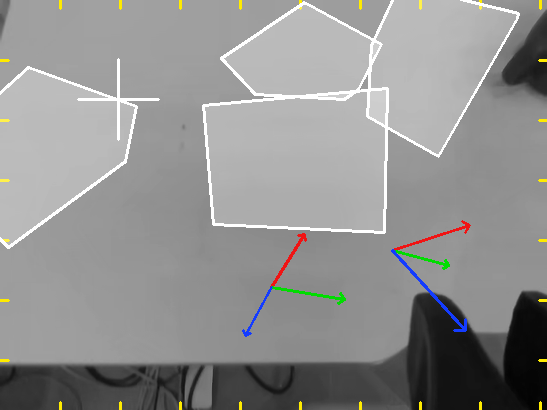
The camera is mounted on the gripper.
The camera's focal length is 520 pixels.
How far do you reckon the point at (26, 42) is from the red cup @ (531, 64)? About 0.542 meters
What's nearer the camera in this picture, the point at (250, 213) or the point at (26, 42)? The point at (250, 213)
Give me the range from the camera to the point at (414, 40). About 0.582 meters
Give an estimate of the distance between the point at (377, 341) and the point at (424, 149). About 0.200 meters
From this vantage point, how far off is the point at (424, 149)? About 0.529 meters
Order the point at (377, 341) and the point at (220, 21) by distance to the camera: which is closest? The point at (377, 341)
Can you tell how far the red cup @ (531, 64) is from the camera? About 0.511 meters
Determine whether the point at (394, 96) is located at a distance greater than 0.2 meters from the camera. Yep
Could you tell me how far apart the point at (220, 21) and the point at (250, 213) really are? About 0.243 meters
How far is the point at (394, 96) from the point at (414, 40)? About 0.079 meters
